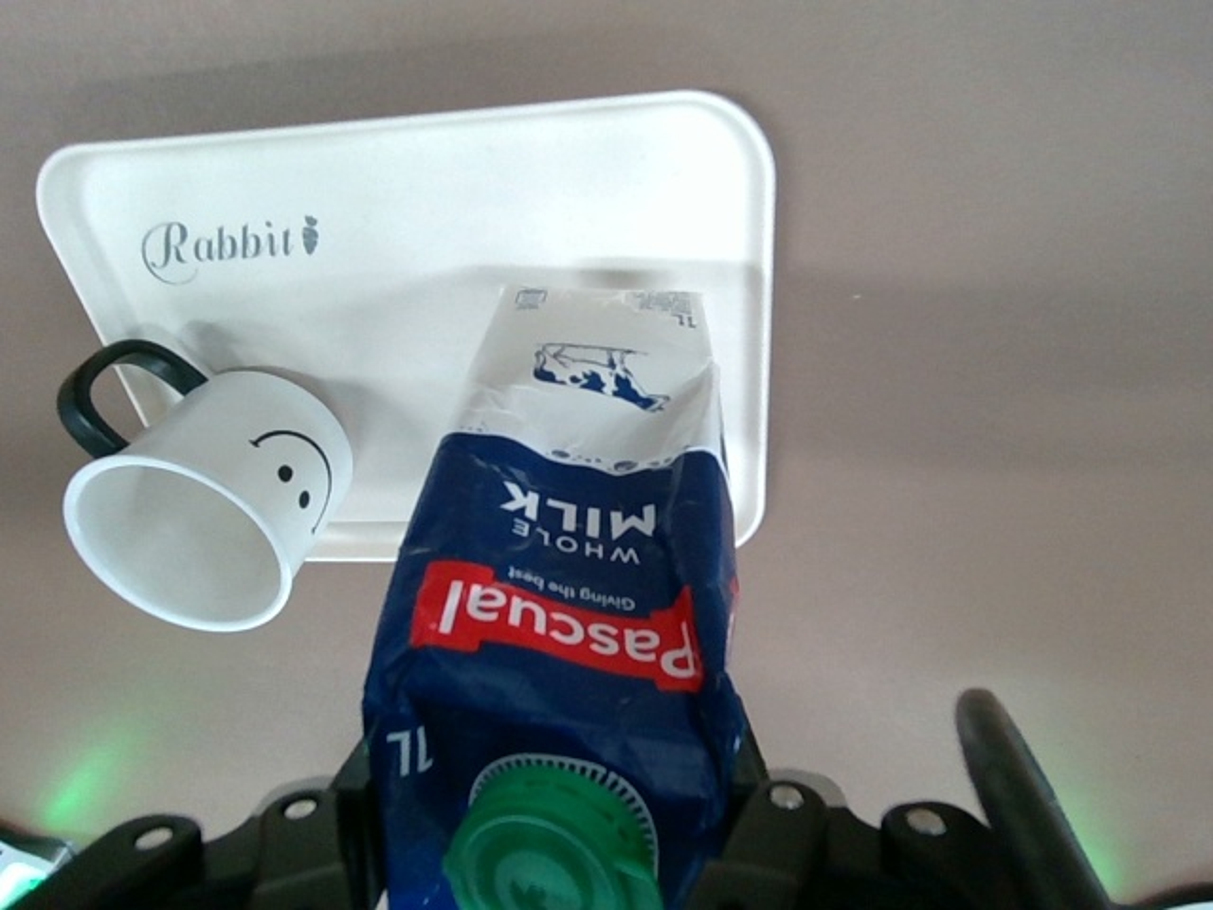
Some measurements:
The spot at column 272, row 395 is 23 millimeters above the table.
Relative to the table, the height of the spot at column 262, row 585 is 79 millimeters.
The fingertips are 203 millimeters off the table.
